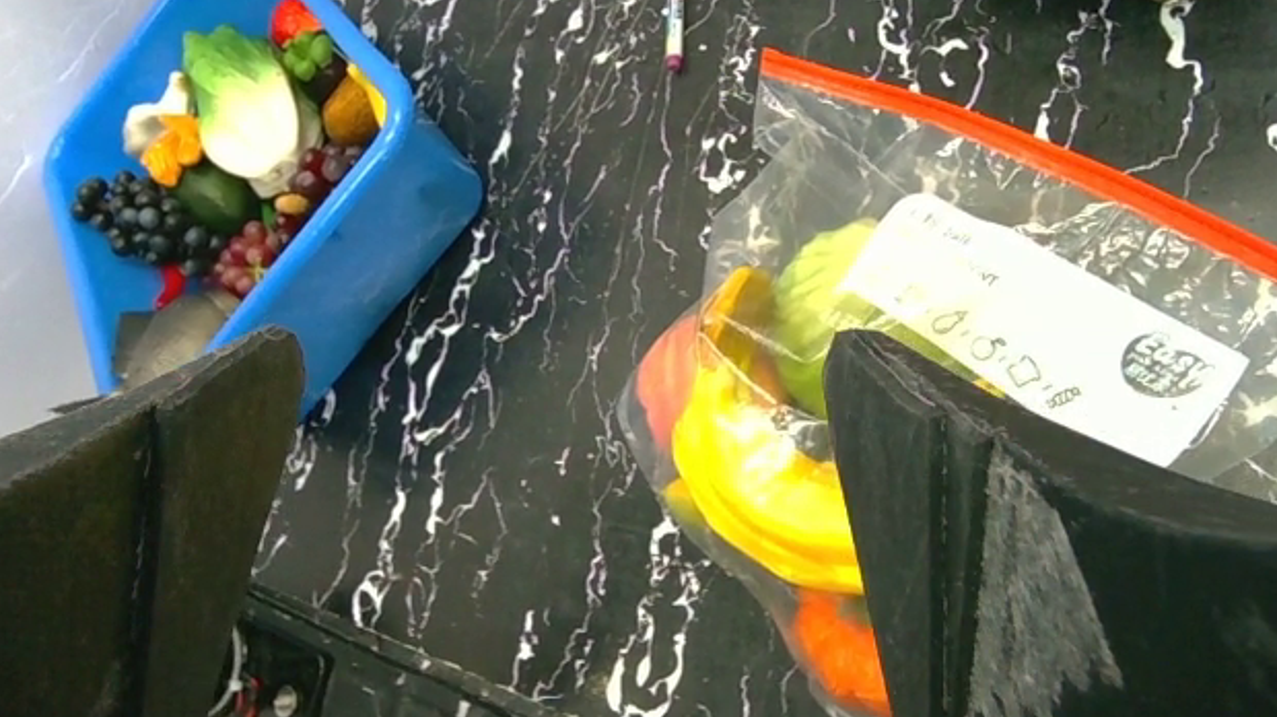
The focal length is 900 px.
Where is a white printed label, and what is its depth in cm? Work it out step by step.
Pixel: (1092, 357)
Edges: (871, 239), (1208, 421)
Size in the image = sqrt((1208 - 871)**2 + (421 - 239)**2) = 383 px
True size ~ 13.2 cm
Distance from the camera = focal length * true size / size in the image = 900 * 13.2 / 383 = 31.0 cm
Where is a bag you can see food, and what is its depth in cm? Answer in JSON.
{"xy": [921, 227], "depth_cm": 35.5}
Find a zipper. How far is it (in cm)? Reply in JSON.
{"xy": [787, 69], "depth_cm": 42.5}
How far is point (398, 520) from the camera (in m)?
0.595
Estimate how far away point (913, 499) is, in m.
0.104
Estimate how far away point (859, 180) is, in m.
0.397
